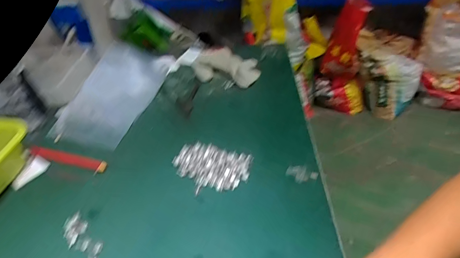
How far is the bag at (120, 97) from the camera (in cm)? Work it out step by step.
Edge pixels: (47, 136), (175, 60)
Actual span ≈ 31.8 cm
Span in the image = √((175 - 47)² + (136 - 60)²) = 149 px
Focal length ≈ 330 px
Distance from the camera = focal length × actual span / span in the image = 330 × 31.8 / 149 = 70.4 cm
